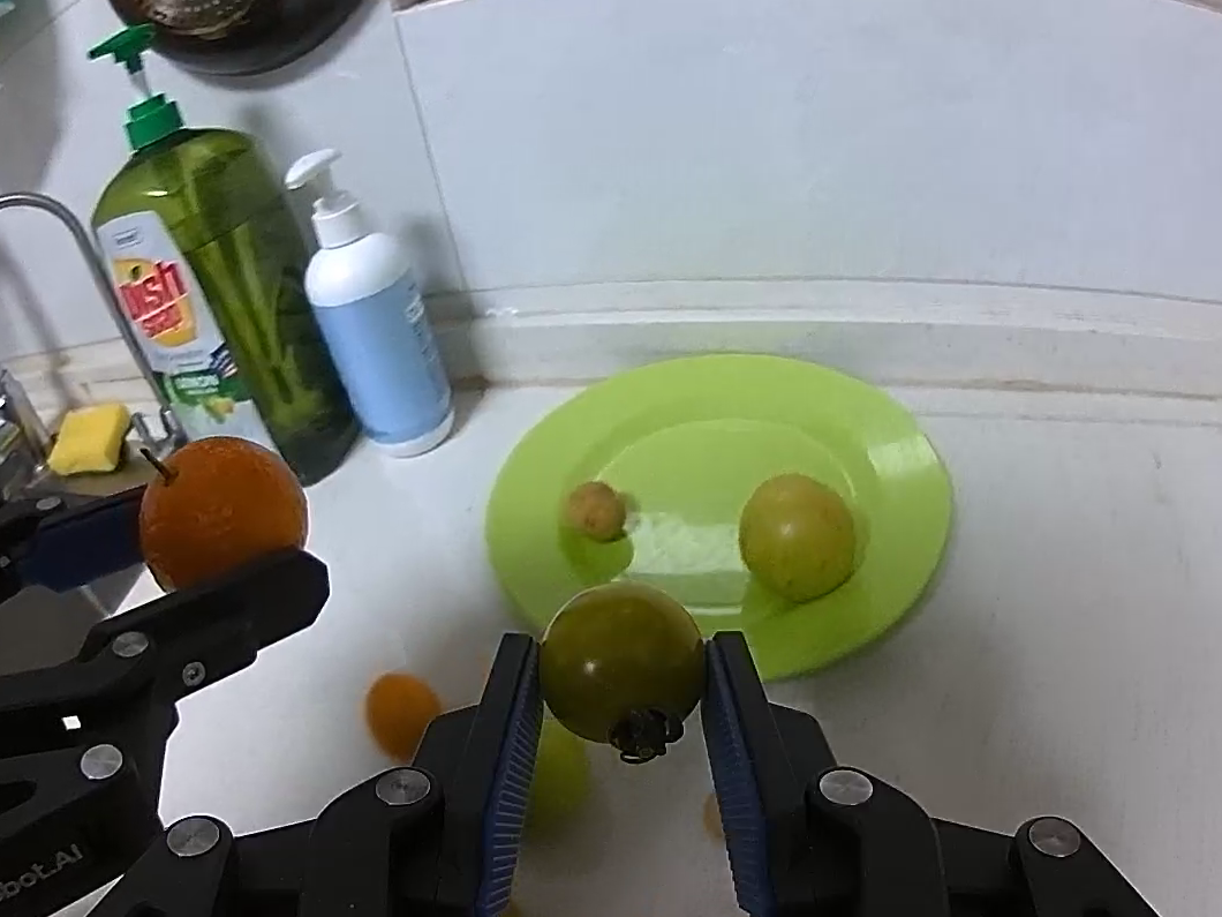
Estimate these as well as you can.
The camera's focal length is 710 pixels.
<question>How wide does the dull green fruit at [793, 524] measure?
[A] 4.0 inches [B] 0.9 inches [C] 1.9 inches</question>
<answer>C</answer>
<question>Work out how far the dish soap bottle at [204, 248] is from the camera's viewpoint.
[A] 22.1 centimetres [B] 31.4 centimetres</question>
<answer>B</answer>
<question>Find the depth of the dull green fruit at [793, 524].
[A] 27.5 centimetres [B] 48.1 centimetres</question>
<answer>A</answer>
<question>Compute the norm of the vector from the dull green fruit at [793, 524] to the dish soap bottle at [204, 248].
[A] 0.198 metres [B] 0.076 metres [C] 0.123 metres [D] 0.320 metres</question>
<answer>D</answer>
